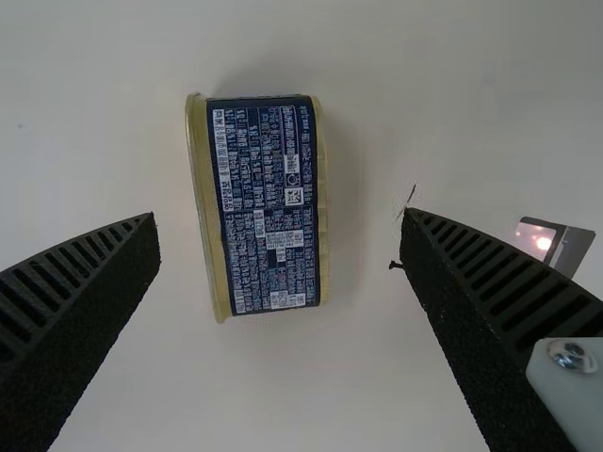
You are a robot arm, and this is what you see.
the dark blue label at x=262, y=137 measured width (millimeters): 38
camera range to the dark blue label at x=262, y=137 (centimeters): 13.8
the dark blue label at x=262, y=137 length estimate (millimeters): 88
